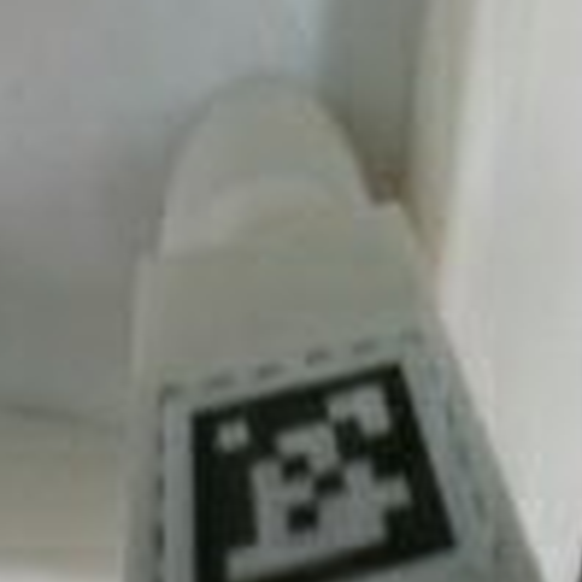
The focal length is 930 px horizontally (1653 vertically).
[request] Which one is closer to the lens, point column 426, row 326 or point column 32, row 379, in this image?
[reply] point column 426, row 326
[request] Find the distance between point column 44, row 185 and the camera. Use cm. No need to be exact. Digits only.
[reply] 14
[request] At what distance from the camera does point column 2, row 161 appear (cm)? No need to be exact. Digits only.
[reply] 14
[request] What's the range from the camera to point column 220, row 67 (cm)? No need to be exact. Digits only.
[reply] 14
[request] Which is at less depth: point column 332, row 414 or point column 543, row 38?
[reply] point column 332, row 414
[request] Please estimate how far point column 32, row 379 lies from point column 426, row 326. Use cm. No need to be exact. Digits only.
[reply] 8
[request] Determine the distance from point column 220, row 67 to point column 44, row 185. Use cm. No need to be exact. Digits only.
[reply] 3
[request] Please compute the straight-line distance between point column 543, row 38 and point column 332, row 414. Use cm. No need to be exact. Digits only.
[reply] 5
